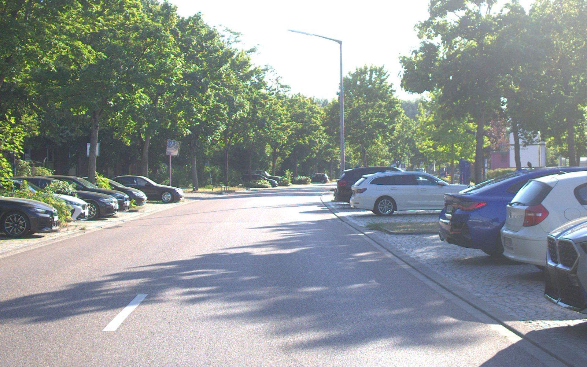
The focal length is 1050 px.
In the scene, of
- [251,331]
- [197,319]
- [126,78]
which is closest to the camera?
[251,331]

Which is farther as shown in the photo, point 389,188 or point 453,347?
point 389,188

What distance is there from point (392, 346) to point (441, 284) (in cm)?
502

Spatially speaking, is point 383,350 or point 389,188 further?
point 389,188

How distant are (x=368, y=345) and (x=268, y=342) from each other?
896mm

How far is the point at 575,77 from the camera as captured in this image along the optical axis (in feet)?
116

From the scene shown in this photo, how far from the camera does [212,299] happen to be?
1250 centimetres

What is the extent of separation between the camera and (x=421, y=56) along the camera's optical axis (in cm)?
2579

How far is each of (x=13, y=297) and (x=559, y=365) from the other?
7498 mm

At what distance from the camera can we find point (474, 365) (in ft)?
27.1

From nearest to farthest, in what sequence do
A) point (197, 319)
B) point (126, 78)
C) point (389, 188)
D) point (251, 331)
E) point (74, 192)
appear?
point (251, 331) < point (197, 319) < point (74, 192) < point (389, 188) < point (126, 78)

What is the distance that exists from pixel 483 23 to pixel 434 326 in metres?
16.3

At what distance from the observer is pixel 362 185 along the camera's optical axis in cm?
3516

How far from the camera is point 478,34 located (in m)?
24.9

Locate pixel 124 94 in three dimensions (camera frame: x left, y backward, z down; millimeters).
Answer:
(6804, -42644, -3427)

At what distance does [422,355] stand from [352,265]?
827 centimetres

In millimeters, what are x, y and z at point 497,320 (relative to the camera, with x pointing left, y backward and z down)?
(-2129, -10819, 1449)

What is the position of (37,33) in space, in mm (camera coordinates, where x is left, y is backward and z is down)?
(6426, -26495, -3670)

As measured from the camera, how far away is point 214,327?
10239 millimetres

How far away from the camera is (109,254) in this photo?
67.3 feet

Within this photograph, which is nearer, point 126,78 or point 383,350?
point 383,350

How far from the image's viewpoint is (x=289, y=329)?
10.1 m

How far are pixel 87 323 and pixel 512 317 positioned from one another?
172 inches
